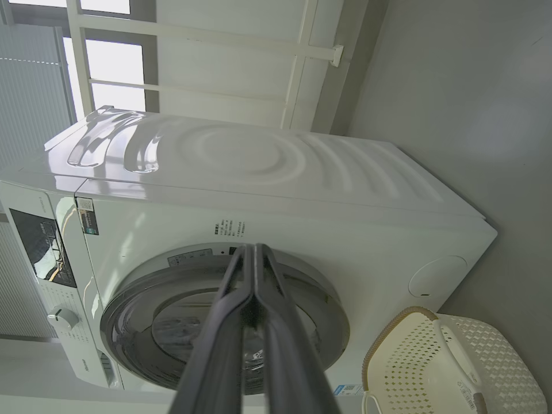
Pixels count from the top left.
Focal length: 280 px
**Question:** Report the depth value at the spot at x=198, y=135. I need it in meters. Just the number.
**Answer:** 0.592

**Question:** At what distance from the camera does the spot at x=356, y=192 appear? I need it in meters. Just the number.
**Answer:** 0.504

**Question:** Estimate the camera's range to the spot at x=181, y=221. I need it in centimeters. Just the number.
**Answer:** 41.5

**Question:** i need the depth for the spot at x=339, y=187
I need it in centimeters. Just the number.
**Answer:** 50.6

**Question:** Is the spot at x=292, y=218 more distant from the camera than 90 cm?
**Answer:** No

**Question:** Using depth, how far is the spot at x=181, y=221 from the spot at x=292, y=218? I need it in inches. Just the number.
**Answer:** 6.6

